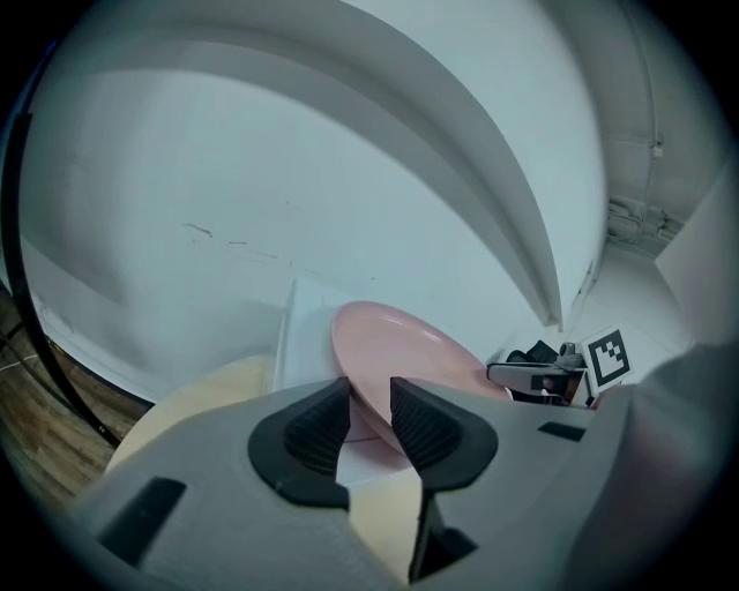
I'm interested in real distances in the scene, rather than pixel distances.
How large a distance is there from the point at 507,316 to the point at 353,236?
1.042 m

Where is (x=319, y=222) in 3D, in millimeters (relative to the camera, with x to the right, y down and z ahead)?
(-120, -166, 384)

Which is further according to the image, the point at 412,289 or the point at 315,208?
the point at 412,289

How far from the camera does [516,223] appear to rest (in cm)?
54.4

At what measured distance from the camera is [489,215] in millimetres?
524

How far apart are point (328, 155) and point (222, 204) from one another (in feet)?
0.860

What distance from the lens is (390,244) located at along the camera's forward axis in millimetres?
466

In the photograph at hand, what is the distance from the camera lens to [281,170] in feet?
1.005

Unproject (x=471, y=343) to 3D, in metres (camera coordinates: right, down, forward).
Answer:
(0.565, 0.283, 0.868)

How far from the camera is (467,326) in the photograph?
770 mm

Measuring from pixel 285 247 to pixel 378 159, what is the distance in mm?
306

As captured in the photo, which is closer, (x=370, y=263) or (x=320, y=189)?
(x=320, y=189)

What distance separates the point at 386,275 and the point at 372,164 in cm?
29.6

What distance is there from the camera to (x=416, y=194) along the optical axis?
0.422m

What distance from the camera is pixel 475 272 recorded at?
0.626 metres

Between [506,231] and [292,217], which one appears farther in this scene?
[506,231]

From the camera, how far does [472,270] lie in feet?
2.023
